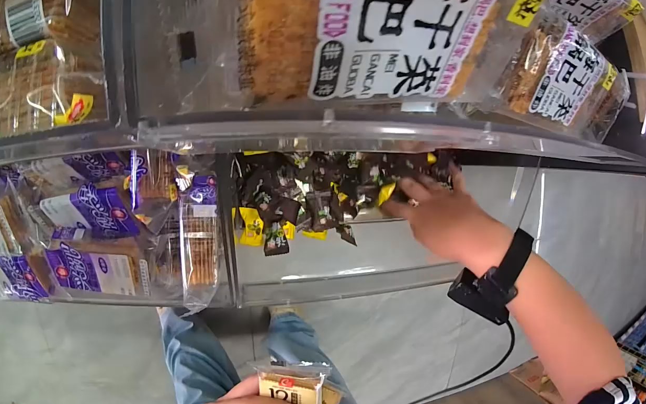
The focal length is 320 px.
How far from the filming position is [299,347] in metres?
0.74

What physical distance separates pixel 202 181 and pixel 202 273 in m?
0.07

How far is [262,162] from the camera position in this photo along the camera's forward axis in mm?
335

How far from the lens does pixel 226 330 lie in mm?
967

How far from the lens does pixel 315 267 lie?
3.148 ft

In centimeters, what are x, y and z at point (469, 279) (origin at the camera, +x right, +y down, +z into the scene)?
(14.3, 7.4, 28.5)

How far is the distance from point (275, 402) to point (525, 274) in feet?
0.74

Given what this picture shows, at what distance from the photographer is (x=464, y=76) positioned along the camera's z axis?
97mm

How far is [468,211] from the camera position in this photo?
30.9 centimetres

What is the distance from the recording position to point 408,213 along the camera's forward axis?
366 millimetres

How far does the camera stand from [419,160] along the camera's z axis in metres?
0.39

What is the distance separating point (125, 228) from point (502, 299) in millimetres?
324

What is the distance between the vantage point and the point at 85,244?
0.20 metres

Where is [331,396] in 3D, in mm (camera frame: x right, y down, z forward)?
(9, 152, 220)

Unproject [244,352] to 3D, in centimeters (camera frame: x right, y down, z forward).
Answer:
(-25.7, 50.2, 97.3)
